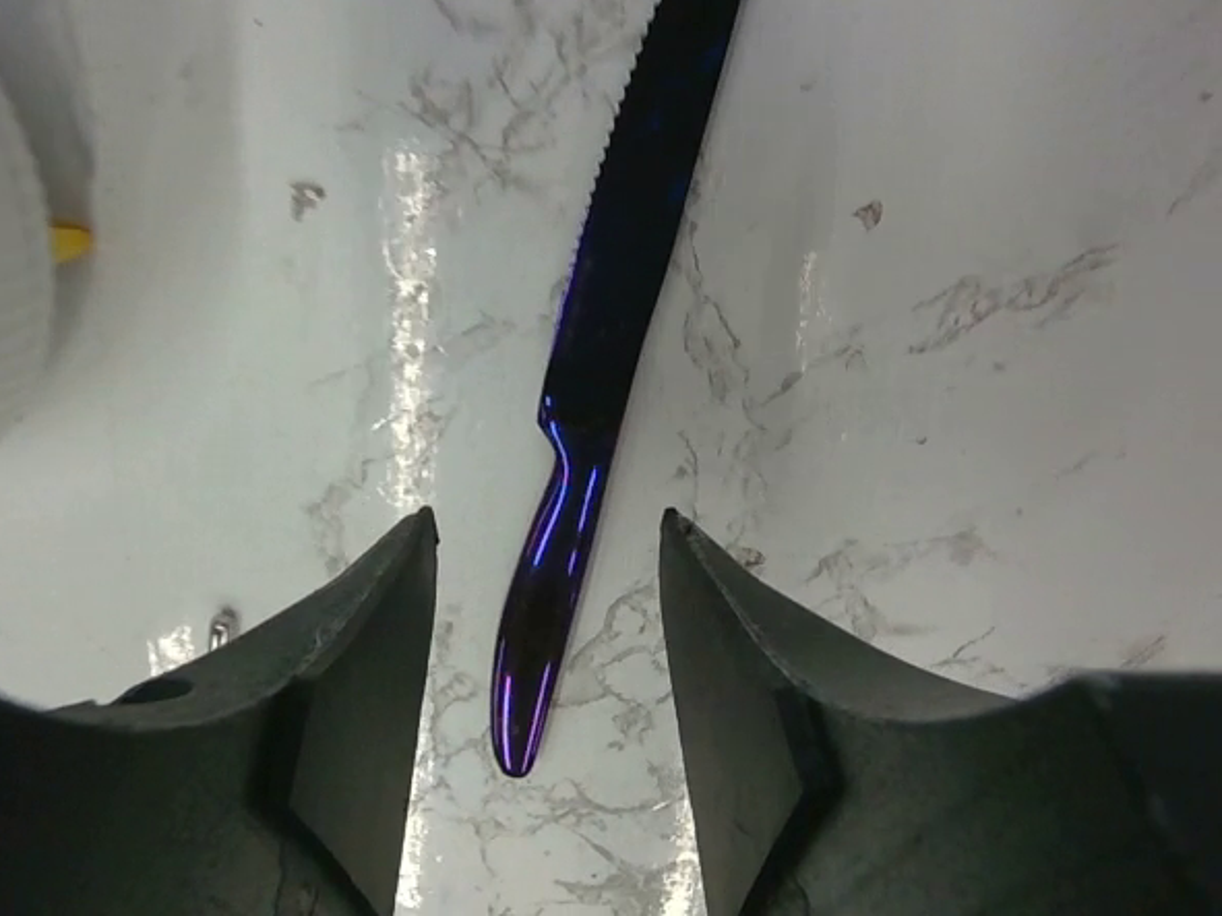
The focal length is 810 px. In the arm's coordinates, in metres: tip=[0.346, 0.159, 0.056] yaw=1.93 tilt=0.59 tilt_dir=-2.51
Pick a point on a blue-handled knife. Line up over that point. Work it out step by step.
Blue-handled knife: at (646, 176)
Where the gripper would land: (577, 463)
Gap right in the image: about 0.015 m
Gap up in the image: about 0.063 m
Image right, in the arm's axes = (cos(yaw), sin(yaw)) = (cos(1.93), sin(1.93)) = (-0.352, 0.936)
Image up, in the arm's axes = (-sin(yaw), cos(yaw)) = (-0.936, -0.352)
Move = gap right * image right + gap up * image up = 0.015 * (-0.352, 0.936) + 0.063 * (-0.936, -0.352) = (-0.064, -0.008) m
Target = tip + move = (0.346, 0.159) + (-0.064, -0.008) = (0.282, 0.151) m
Distance to move = sqrt((-0.064)^2 + (-0.008)^2) = 0.064 m
Lined up to begin with (within 0.02 m)? 0.064 >= 0.02, so no
